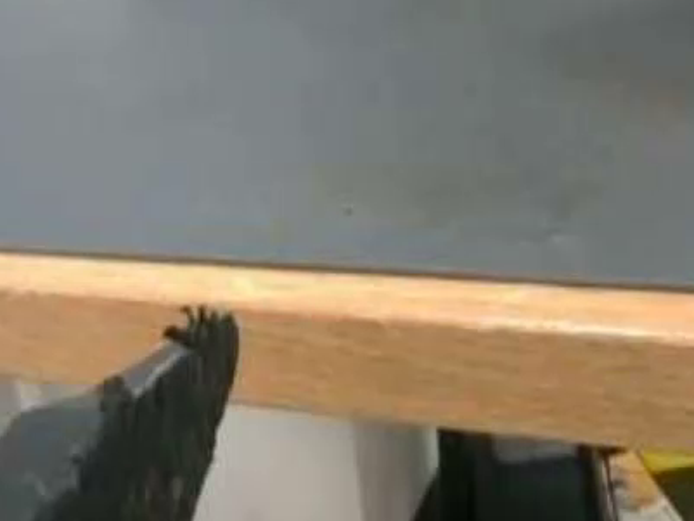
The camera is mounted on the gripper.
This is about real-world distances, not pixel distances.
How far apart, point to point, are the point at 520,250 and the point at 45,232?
17.0 centimeters

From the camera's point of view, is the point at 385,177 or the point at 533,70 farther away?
The point at 533,70

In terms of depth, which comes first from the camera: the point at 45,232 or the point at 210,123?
The point at 45,232

